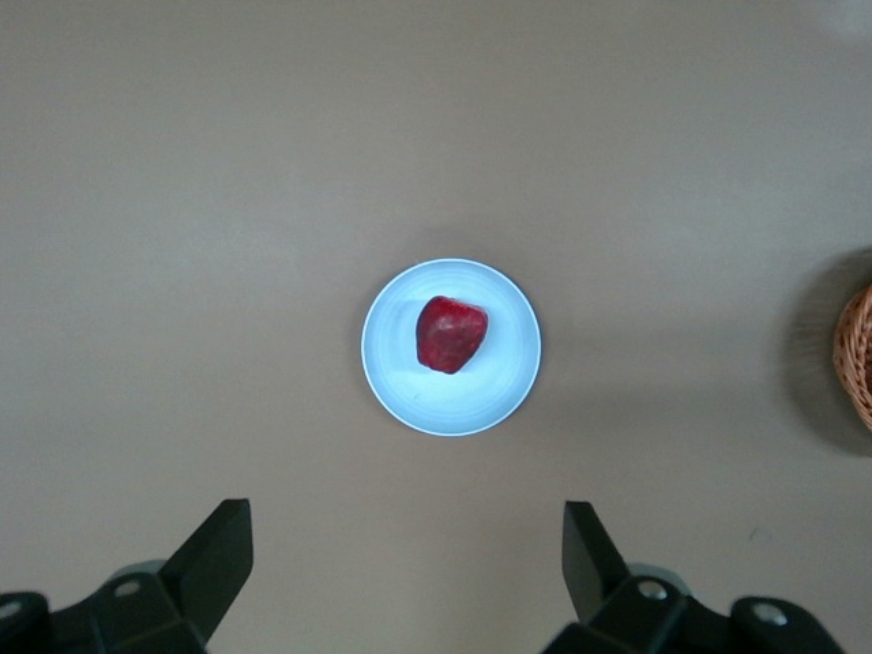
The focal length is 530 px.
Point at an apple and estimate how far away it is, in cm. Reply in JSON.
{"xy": [451, 333], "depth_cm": 54.0}
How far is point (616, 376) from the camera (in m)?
0.616
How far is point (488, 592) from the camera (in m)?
0.643
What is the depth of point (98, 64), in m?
0.582
